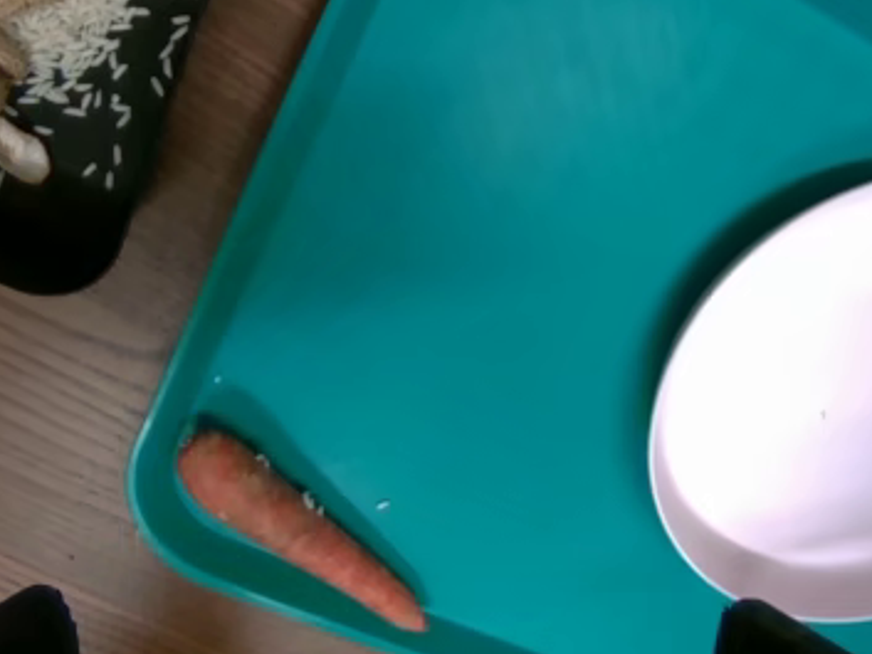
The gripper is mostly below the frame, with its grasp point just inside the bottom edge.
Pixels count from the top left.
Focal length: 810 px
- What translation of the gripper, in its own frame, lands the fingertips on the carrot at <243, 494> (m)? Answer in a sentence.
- The hand-frame displacement from the fingertips to the carrot at <243, 494> is 0.055 metres to the left, 0.102 metres down and 0.165 metres forward.
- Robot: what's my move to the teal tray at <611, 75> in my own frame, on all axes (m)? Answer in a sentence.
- The teal tray at <611, 75> is 0.072 metres to the right, 0.036 metres up and 0.211 metres forward.
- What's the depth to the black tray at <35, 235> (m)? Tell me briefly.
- About 0.272 metres.
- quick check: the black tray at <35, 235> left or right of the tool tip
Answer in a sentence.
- I'd say left.
